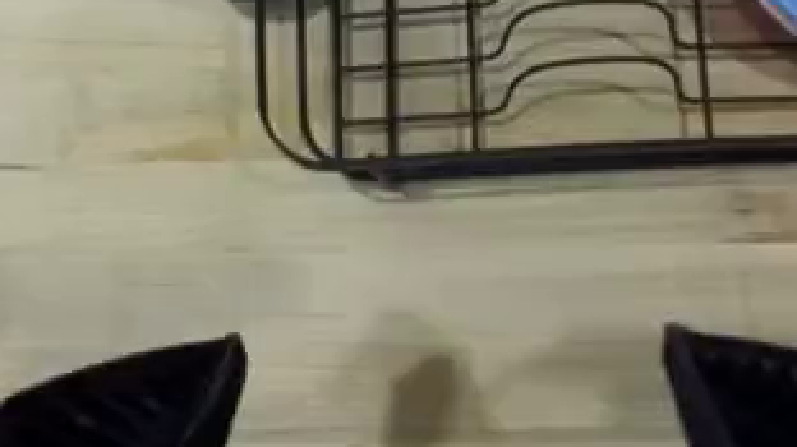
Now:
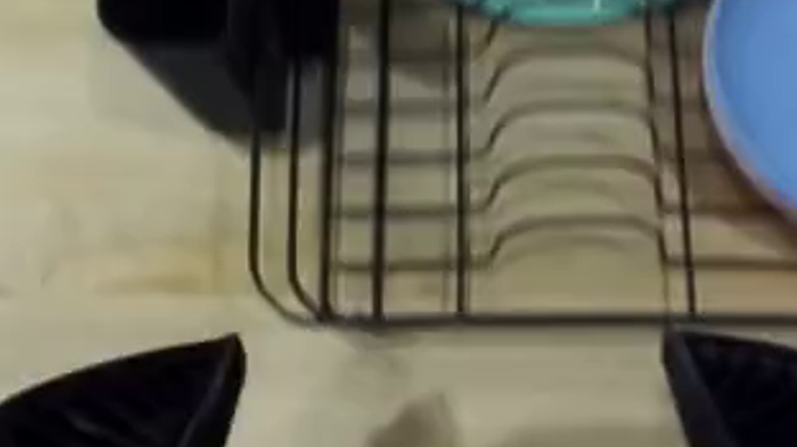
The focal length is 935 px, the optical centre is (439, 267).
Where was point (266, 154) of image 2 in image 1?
[272, 21]
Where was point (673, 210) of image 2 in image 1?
[689, 50]
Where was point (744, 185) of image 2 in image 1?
[763, 21]
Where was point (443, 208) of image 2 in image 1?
[455, 62]
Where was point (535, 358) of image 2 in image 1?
[553, 208]
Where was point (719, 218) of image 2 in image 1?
[737, 55]
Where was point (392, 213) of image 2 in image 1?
[403, 71]
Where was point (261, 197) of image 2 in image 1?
[269, 63]
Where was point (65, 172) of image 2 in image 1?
[75, 47]
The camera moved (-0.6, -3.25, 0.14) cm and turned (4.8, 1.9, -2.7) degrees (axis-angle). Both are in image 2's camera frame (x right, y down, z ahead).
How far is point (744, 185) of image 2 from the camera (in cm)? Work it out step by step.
In image 1: (763, 21)
Lens distortion: small
Corrected for the turn = (763, 21) rotated by (-4.8, -1.9, 2.7) degrees = (732, 120)
Parallax in y = 120 - 185 = -65 px
Pixels from centre = 120 - 267 = -147 px
Depth = (focal length * move down - pixels from centre * move ahead) / parallax = (935 * (-3.25) - (-147) * 0.14) / (-65) = (-3038.75 - (-20.58)) / (-65) = -3018.17 / (-65) = 46.4 cm
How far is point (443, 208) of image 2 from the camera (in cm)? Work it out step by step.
In image 1: (455, 62)
Lens distortion: small
Corrected for the turn = (455, 62) rotated by (-4.8, -1.9, 2.7) degrees = (432, 143)
Parallax in y = 143 - 208 = -65 px
Pixels from centre = 143 - 267 = -124 px
Depth = (focal length * move down - pixels from centre * move ahead) / parallax = (935 * (-3.25) - (-124) * 0.14) / (-65) = (-3038.75 - (-17.36)) / (-65) = -3021.39 / (-65) = 46.5 cm
